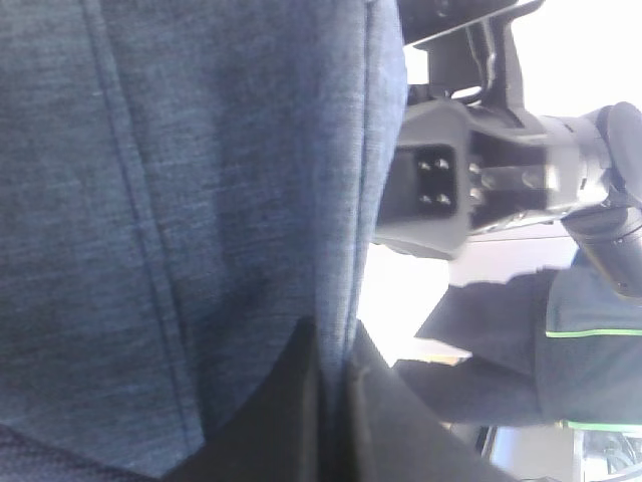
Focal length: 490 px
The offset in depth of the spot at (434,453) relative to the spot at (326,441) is -2.7 cm.
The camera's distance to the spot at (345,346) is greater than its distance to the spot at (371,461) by 3.5 cm.
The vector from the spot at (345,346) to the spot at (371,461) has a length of 3.6 cm.
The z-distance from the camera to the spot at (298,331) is 10.7 cm.
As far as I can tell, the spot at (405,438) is 7.1 cm from the camera.
